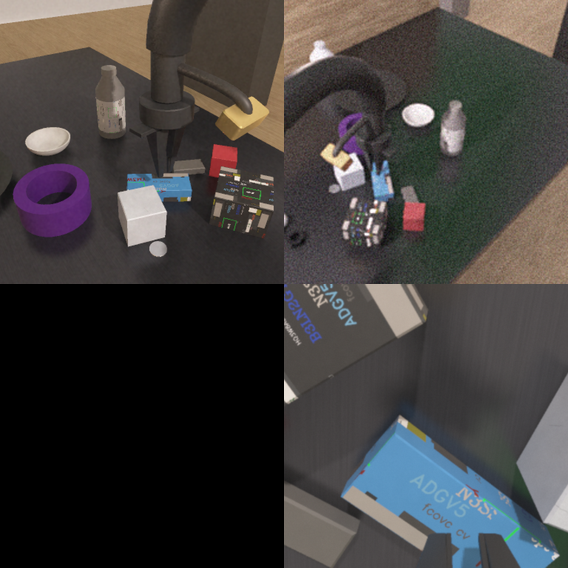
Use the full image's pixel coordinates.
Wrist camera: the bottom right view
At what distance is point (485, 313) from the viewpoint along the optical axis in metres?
0.18

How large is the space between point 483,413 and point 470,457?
0.03 metres

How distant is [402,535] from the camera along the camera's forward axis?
0.620 ft

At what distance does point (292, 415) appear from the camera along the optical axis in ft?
0.64

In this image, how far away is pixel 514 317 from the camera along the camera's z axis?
0.18m

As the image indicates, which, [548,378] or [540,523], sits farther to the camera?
[540,523]

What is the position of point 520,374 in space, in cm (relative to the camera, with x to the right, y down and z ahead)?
(4.6, -2.5, 18.6)

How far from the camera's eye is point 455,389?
0.620 ft

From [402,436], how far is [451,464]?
1.24 inches

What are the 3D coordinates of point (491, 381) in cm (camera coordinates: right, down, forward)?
(3.2, -2.2, 18.7)

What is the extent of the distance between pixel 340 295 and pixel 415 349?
6.7 centimetres

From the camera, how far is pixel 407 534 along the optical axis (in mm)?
189

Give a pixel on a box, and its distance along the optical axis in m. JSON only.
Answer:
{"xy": [441, 500], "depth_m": 0.182}

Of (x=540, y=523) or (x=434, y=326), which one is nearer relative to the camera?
(x=434, y=326)

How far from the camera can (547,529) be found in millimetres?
217

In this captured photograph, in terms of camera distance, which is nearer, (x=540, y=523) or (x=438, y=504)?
(x=438, y=504)

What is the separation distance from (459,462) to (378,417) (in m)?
0.05

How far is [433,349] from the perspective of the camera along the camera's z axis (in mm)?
182
